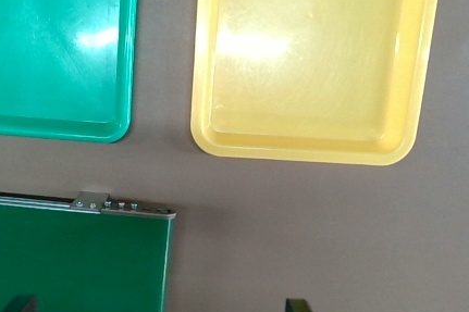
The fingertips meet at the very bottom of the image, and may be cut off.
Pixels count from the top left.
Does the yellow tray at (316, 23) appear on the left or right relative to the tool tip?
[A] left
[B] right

[B]

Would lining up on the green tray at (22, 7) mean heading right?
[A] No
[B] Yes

[A]

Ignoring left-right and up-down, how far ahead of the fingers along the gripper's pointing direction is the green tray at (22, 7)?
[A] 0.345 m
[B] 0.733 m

[A]

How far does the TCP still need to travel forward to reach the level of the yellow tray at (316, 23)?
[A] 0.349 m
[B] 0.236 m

[A]

